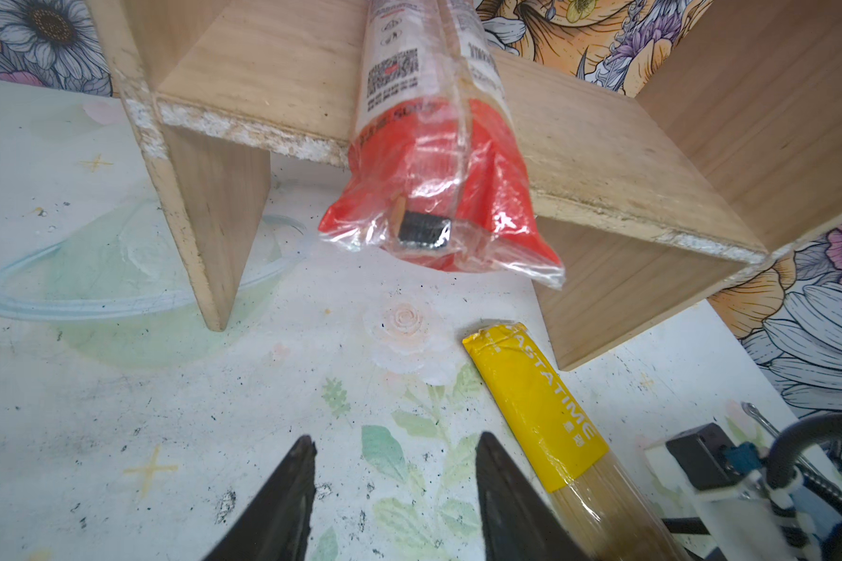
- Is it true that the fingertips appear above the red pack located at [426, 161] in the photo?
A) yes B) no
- B
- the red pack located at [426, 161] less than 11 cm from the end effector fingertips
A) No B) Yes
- B
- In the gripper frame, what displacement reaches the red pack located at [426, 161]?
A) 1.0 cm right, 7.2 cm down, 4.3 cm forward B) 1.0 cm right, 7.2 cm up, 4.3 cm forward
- B
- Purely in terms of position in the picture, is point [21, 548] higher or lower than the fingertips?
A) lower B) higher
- A
